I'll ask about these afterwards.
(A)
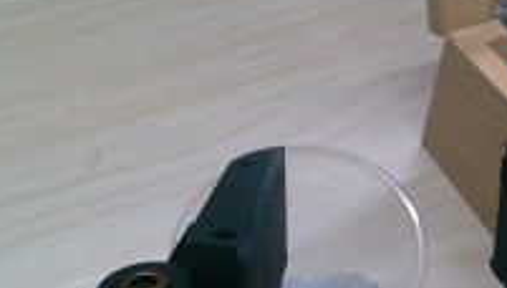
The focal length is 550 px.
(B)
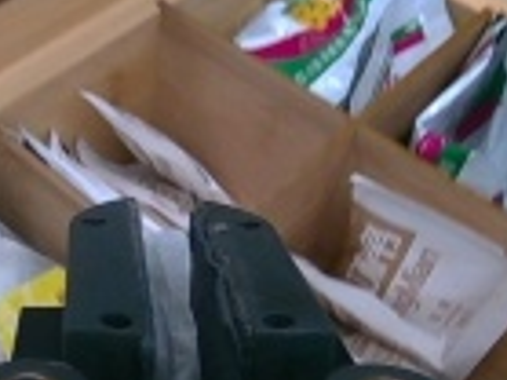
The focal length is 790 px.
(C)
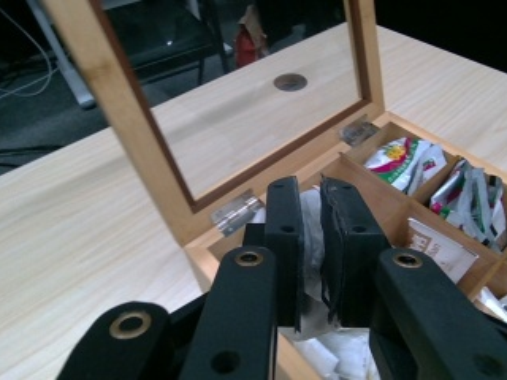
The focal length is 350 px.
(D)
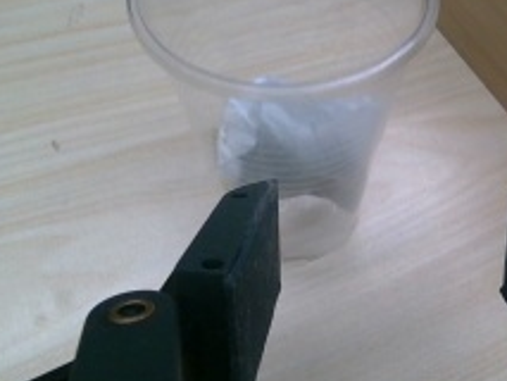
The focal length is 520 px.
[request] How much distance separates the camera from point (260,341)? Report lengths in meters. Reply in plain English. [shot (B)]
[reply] The camera is 0.08 meters from point (260,341).
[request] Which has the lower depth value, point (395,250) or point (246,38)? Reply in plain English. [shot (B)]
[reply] It's point (395,250).
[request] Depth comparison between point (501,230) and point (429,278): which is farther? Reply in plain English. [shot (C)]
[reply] My answer is point (501,230).
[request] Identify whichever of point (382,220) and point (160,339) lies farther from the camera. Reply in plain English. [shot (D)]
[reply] Point (382,220), by depth.
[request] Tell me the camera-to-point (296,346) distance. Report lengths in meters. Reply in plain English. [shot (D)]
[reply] That's 0.17 meters.
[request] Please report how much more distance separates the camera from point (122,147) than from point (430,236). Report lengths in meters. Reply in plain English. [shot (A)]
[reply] Something like 0.06 meters.
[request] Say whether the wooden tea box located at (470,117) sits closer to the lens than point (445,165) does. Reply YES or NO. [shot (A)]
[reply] YES.
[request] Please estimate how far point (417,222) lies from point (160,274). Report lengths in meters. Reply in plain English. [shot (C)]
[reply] Straight line: 0.22 meters.
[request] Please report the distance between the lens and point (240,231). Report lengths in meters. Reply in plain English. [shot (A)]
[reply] Estimated at 0.08 meters.
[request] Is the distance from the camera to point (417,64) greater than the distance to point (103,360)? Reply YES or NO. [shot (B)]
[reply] YES.
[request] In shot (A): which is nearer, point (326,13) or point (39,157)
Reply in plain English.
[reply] Point (39,157), it seems.
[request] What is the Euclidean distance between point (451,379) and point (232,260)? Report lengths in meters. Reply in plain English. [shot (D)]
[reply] Roughly 0.11 meters.
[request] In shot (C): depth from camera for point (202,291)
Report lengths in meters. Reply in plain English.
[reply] It's roughly 0.30 meters from the lens.
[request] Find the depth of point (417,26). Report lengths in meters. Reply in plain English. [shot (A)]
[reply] Point (417,26) sits about 0.35 meters away.
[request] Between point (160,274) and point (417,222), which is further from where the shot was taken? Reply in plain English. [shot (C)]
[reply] point (160,274)
